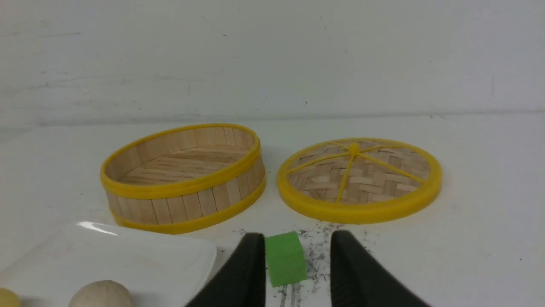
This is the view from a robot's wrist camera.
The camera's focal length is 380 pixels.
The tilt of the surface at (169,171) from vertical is 89 deg.
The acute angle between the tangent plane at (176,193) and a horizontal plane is 89 deg.
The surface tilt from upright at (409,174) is 76 deg.
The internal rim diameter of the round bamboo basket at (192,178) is 218 mm.
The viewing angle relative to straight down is 67 deg.
